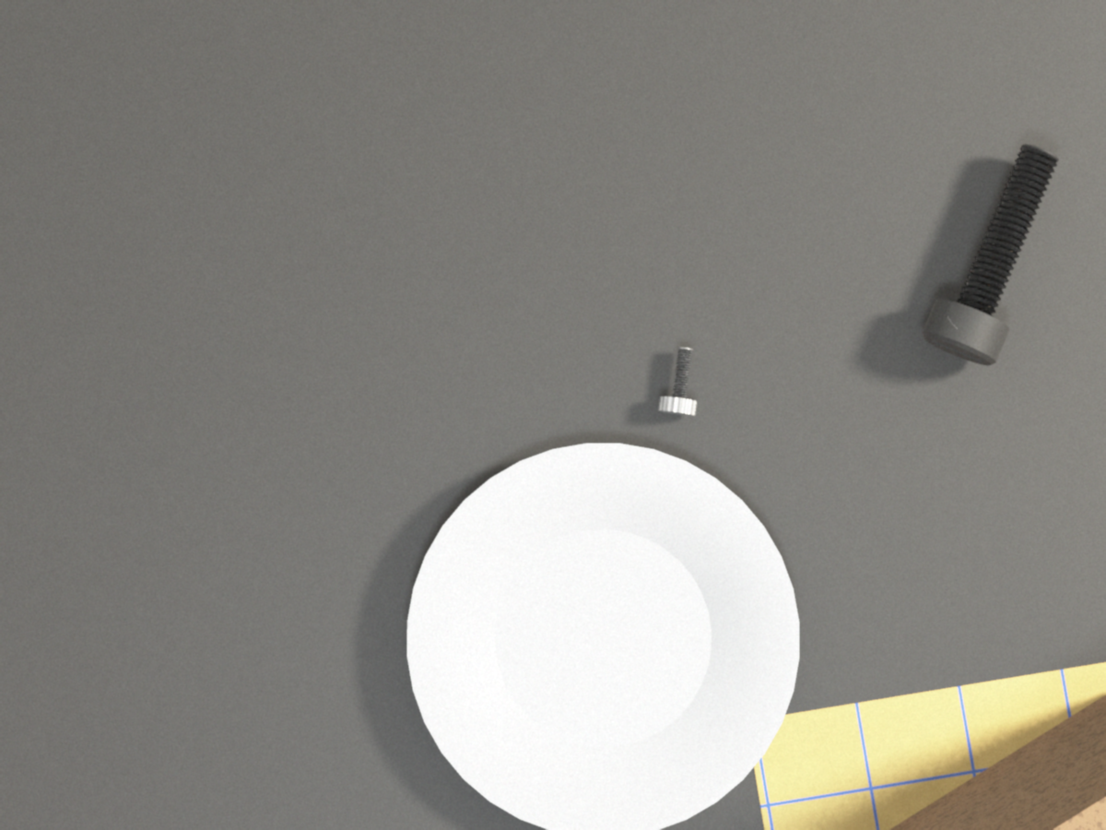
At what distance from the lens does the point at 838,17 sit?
0.96 metres

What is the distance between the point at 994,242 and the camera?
93.2cm

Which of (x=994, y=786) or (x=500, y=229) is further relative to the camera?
(x=500, y=229)

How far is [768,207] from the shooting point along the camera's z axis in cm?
95.6

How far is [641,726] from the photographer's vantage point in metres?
0.94

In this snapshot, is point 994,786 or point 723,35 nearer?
point 994,786

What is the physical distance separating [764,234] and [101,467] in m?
0.27

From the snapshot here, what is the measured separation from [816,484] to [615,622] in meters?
0.10

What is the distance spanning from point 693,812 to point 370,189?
27.2 cm

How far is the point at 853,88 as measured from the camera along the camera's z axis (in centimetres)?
95.8

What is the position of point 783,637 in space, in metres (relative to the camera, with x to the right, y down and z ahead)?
(0.088, 0.085, 0.930)

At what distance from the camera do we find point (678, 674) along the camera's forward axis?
3.088 ft

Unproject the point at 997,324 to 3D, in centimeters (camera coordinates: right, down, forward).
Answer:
(16.8, -3.4, 92.4)

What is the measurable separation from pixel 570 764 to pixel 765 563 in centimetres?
10.7

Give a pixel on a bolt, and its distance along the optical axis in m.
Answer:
[993,266], 0.931 m

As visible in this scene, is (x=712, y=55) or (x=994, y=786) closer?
(x=994, y=786)

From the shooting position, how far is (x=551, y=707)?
941 mm

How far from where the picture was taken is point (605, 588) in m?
0.94
